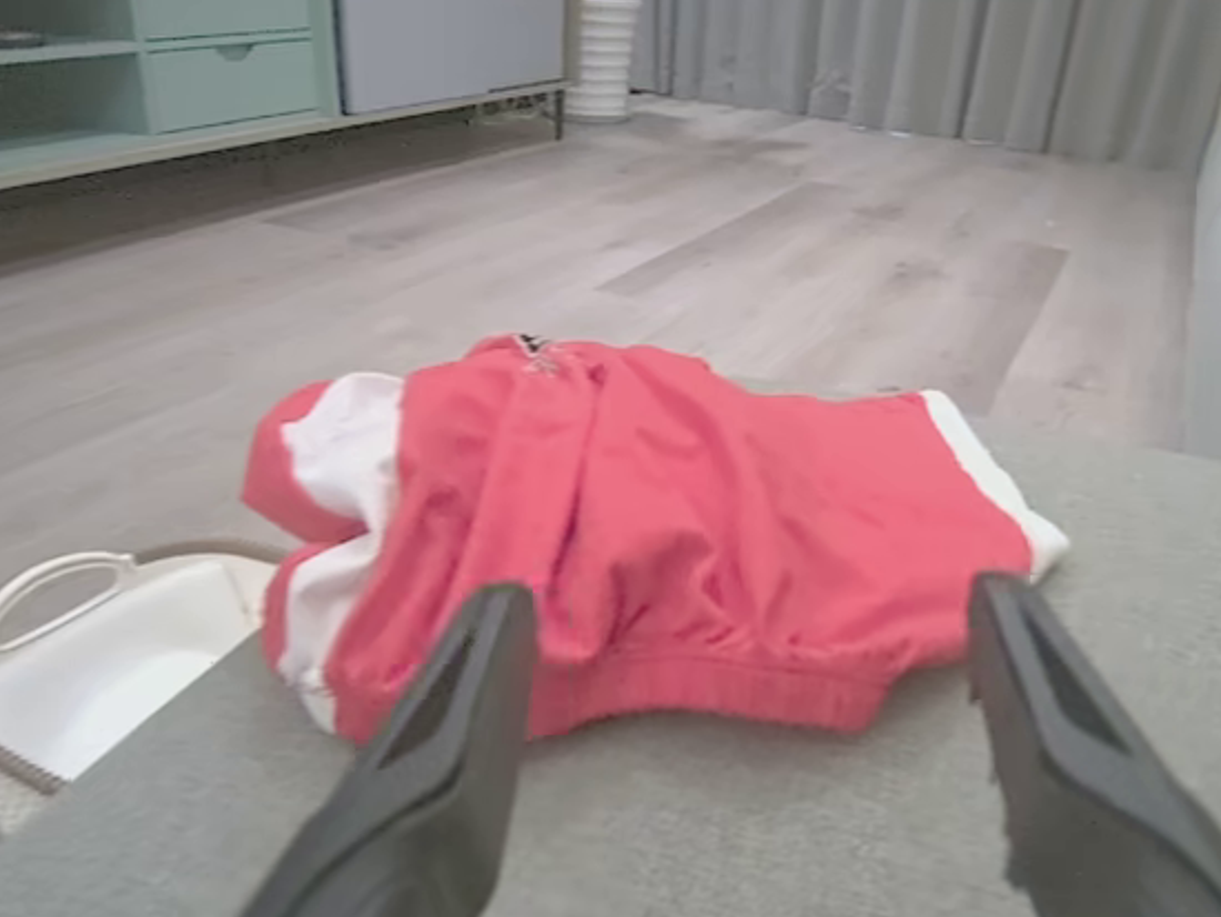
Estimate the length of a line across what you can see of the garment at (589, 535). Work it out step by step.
Real size ≈ 26.5 cm
Edge pixels: (299, 542), (1056, 525)
Apparent size = sqrt((1056 - 299)^2 + (542 - 525)^2) = 757 px
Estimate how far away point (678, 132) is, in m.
3.446
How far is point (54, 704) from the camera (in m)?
0.685
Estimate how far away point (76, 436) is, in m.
1.263
